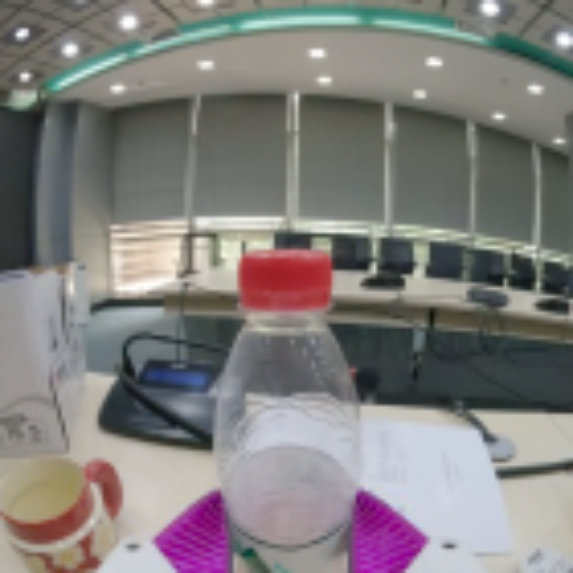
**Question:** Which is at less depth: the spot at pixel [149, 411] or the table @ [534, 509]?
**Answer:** table @ [534, 509]

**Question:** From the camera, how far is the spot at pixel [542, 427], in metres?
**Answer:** 0.412

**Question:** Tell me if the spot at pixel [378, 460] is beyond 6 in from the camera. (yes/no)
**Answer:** Yes

